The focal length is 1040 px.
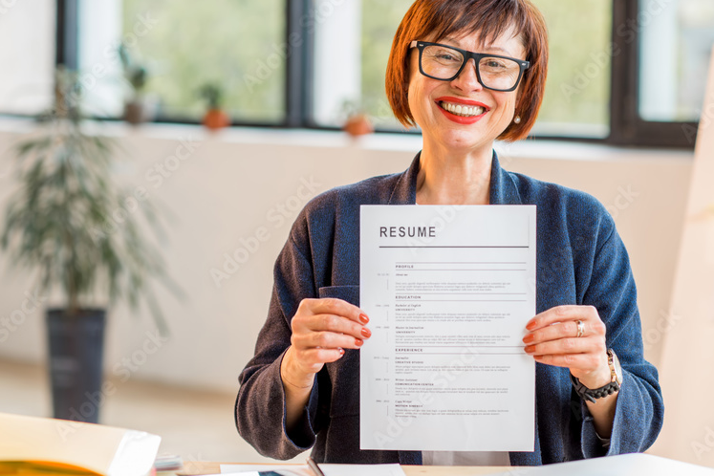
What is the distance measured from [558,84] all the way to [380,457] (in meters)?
2.61

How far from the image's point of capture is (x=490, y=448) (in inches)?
53.3

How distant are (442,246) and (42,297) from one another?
3741mm

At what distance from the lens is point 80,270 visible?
3.82 m

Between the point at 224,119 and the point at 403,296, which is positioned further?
the point at 224,119

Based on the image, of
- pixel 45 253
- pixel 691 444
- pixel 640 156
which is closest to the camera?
pixel 691 444

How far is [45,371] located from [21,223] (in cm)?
116

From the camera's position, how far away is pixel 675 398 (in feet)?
9.32

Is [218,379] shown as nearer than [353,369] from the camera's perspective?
No

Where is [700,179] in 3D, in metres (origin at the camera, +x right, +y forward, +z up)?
(0.95, 2.87, 0.16)

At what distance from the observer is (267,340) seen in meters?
1.60

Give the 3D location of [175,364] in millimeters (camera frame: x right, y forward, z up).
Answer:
(-780, 4456, -544)

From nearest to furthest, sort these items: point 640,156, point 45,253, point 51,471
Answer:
point 51,471
point 640,156
point 45,253

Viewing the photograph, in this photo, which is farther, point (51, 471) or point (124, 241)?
point (124, 241)

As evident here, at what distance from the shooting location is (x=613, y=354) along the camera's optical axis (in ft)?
4.72

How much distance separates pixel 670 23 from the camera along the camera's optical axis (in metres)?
3.64

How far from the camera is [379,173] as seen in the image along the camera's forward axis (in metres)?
3.91

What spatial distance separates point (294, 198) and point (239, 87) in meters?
0.75

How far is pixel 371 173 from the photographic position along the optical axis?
12.9 feet

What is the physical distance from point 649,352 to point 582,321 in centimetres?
225

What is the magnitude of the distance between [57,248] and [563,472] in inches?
115

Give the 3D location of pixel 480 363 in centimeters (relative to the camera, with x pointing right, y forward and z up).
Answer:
(16, 133, -16)

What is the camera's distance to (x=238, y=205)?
4240 mm
